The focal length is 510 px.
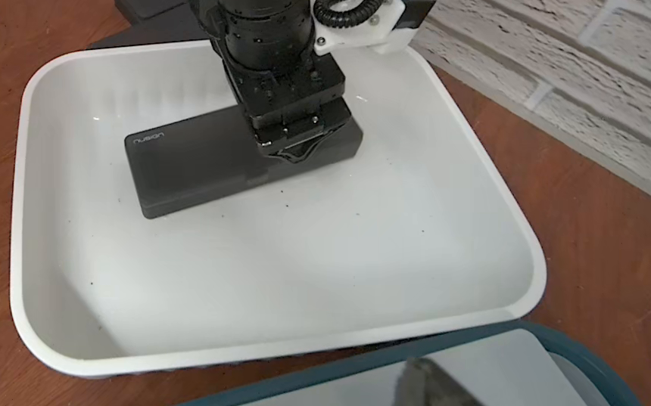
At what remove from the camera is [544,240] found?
0.510 m

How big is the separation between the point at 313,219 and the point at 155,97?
6.65 inches

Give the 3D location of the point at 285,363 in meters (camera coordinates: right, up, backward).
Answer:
(-0.032, -0.103, -0.393)

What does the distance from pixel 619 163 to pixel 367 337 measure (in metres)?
0.371

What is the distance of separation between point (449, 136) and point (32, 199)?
0.323 m

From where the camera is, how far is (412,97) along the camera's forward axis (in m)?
0.483

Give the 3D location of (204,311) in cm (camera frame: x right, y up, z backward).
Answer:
(-9.0, -7.4, -38.3)

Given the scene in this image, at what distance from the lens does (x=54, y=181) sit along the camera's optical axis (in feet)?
1.201

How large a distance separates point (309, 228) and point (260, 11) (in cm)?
20.5

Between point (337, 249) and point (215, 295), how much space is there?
0.344 feet

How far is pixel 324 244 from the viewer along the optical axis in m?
0.438

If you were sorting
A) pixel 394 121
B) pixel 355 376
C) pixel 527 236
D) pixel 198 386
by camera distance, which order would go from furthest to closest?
pixel 394 121 > pixel 527 236 > pixel 198 386 > pixel 355 376

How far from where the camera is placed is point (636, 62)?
53.4 centimetres

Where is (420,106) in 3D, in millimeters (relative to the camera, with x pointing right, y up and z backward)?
(75, 79, -475)

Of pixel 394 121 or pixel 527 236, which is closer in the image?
pixel 527 236

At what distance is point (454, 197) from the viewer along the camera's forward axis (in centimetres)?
46.3

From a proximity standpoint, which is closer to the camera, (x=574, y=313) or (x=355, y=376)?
(x=355, y=376)

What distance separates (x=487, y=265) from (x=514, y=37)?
24.3 cm

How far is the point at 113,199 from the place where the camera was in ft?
1.314

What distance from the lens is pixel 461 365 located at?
0.327 meters

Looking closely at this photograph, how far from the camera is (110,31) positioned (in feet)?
1.654

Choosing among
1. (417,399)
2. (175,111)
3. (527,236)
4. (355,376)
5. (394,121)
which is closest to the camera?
(417,399)
